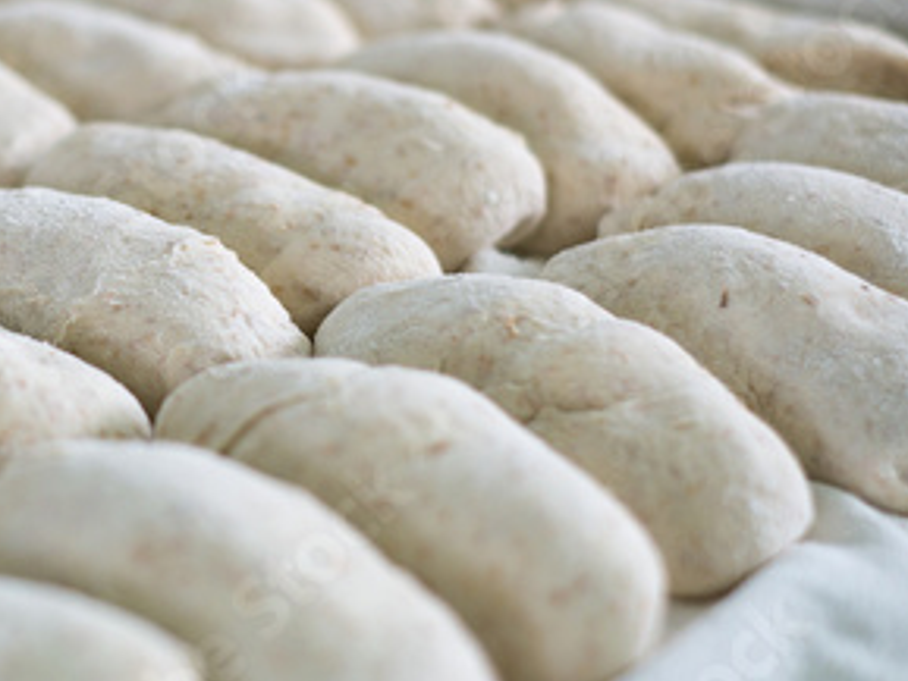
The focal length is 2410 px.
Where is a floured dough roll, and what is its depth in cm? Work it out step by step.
Location: (447, 509)
Edge pixels: (208, 371), (655, 641)
Size in pixels = sqrt((655 - 208)^2 + (641 - 371)^2) = 522 px
True size ≈ 11.5 cm
Distance from the camera = focal length * true size / size in pixels = 2410 * 11.5 / 522 = 53.1 cm
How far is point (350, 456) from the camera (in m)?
0.544
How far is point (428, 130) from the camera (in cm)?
72.0
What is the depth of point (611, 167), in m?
0.743
